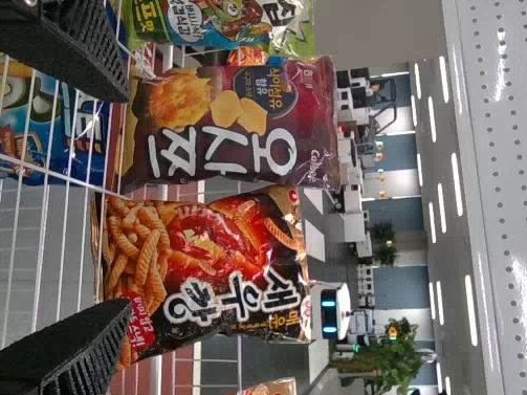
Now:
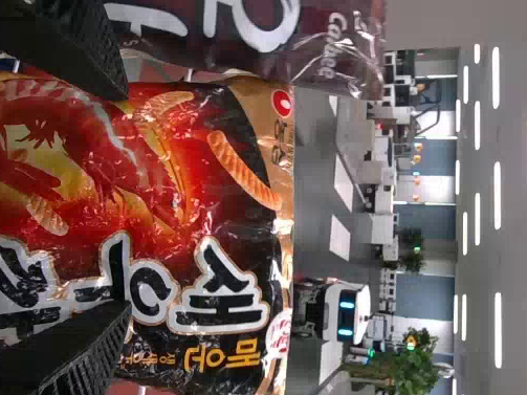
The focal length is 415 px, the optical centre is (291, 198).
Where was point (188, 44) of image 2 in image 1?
[247, 176]
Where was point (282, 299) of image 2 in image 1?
[304, 290]
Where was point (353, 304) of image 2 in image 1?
[334, 302]
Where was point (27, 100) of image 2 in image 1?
[189, 217]
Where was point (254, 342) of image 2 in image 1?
[295, 312]
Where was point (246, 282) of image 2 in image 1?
[288, 284]
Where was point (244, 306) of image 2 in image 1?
[289, 295]
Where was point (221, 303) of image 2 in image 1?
[280, 295]
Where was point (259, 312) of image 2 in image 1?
[296, 298]
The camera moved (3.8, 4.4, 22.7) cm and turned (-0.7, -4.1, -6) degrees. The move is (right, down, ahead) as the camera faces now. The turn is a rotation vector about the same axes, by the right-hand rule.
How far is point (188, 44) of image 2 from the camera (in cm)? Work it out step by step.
Match in image 1: (247, 176)
Lens distortion: small
Without the rotation = (247, 176) rotated by (0.7, 4.1, 6) degrees = (280, 168)
Shift in y = 168 − 44 = 124 px
Pixels from centre = 168 − 198 = -30 px
Depth = (focal length × move down − pixels from centre × move ahead) ÷ shift = (415 × 4.4 − (-30) × 22.7) ÷ 124 = (1826 − (-681)) ÷ 124 = 2507 ÷ 124 = 20.2 cm
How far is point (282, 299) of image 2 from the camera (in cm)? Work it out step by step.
Match in image 1: (304, 290)
Lens distortion: small
Without the rotation = (304, 290) rotated by (0.7, 4.1, 6) degrees = (324, 287)
Shift in x = 324 − 282 = 42 px
Pixels from centre = 324 − 291 = 33 px
Depth = (focal length × move right − pixels from centre × move ahead) ÷ shift = (415 × 3.8 − 33 × 22.7) ÷ 42 = (1577 − 749.1) ÷ 42 = 827.9 ÷ 42 = 19.7 cm
